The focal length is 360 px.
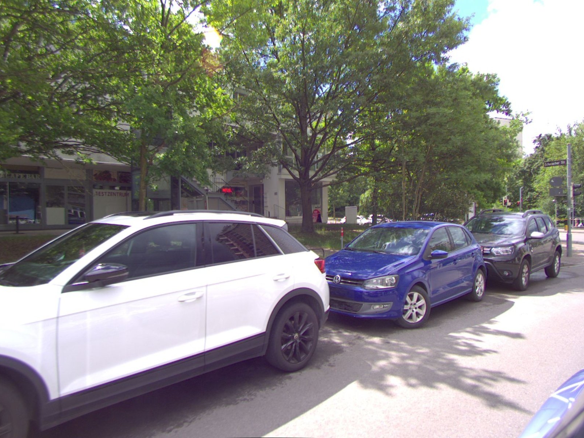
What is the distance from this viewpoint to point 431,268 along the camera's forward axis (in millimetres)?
5452

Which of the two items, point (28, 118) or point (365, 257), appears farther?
point (28, 118)

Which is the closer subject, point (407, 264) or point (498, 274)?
point (407, 264)

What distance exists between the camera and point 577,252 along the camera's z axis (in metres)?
15.3

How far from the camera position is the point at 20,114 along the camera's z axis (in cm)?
772

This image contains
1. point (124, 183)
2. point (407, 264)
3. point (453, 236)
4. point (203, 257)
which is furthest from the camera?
point (124, 183)

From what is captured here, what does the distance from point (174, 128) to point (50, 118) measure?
2.91m

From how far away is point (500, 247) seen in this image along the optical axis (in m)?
7.86

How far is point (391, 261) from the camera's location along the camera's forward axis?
5193 millimetres

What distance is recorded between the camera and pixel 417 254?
212 inches

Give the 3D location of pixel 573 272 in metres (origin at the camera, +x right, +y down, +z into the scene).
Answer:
(7.45, 1.38, 10.08)

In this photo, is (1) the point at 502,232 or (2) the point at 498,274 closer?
(2) the point at 498,274

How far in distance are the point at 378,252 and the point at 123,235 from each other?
3.90 m

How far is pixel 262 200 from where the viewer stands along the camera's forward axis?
2815 centimetres

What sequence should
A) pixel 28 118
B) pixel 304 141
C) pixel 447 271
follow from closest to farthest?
pixel 447 271, pixel 28 118, pixel 304 141

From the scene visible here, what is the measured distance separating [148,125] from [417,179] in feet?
35.5

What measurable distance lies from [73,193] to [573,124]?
61.7 meters

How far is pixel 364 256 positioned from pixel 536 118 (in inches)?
646

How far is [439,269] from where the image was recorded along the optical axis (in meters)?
5.58

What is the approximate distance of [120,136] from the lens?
10.7m

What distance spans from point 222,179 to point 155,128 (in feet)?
55.8

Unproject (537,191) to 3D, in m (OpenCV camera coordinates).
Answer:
(41.83, -4.60, 64.19)

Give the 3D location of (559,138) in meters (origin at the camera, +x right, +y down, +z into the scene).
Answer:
(37.77, -10.99, 53.35)
